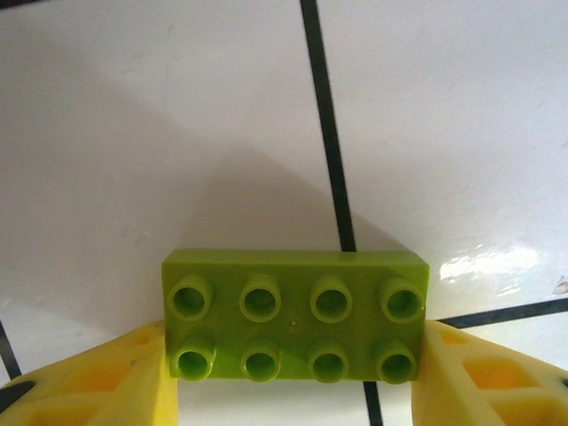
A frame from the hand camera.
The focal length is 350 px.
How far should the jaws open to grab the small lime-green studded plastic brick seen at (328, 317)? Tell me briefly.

roughly 3.1 cm

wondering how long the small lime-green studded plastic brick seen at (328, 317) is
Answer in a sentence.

It's about 6.0 cm long.

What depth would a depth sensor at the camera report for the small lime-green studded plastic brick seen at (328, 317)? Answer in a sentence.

I'd estimate 7.9 cm.

